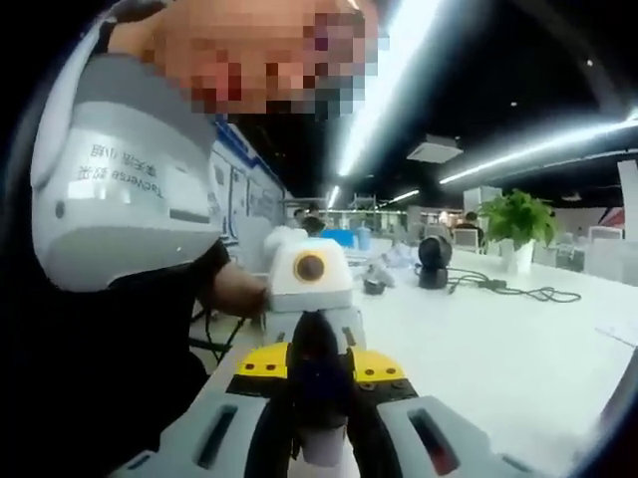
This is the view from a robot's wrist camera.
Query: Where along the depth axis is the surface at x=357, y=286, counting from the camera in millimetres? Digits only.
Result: 558
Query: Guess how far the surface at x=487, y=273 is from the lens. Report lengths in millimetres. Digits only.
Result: 612
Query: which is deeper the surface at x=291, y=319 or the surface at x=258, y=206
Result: surface at x=258, y=206
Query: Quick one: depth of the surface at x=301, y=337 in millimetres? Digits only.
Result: 159
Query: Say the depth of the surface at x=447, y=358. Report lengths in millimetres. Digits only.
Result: 203
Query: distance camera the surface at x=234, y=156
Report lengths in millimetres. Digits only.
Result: 2680
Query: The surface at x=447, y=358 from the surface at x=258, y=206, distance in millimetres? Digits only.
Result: 4052
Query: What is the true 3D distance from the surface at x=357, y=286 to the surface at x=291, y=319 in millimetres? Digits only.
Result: 402
